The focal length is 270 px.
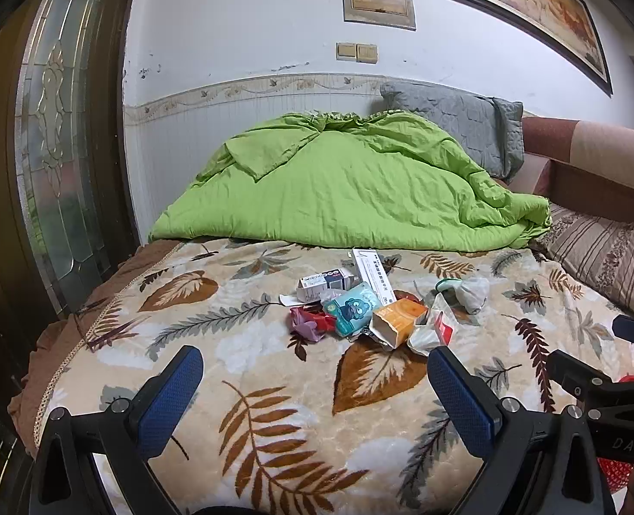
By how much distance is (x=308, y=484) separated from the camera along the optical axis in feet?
0.57

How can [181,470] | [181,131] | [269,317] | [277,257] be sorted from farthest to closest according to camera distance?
1. [181,131]
2. [277,257]
3. [269,317]
4. [181,470]

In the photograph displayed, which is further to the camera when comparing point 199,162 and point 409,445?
point 199,162

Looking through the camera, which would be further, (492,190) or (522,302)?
(492,190)

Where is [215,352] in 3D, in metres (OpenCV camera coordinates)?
(-0.136, 0.127, 0.322)

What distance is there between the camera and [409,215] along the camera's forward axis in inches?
28.40

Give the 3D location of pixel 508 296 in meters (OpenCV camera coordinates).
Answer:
(0.397, 0.076, 0.442)

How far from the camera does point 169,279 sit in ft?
1.62

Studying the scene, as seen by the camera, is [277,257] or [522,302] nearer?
[522,302]

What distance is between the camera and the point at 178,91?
86.9 centimetres

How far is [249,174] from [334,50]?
0.68 m

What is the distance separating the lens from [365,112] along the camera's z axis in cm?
95.2

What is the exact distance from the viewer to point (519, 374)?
0.26 metres

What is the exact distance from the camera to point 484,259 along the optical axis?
62.2cm

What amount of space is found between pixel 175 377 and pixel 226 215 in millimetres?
642

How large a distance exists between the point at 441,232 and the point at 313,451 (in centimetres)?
64.2

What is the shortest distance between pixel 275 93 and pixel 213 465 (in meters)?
1.13

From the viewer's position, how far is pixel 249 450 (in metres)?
0.20

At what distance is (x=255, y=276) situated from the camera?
0.52m

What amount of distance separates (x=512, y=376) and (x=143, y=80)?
5.075 feet

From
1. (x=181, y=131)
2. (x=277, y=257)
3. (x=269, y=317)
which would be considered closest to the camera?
(x=269, y=317)

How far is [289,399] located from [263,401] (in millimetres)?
28

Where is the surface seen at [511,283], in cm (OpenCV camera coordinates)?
(45.5, 5.4, 49.6)
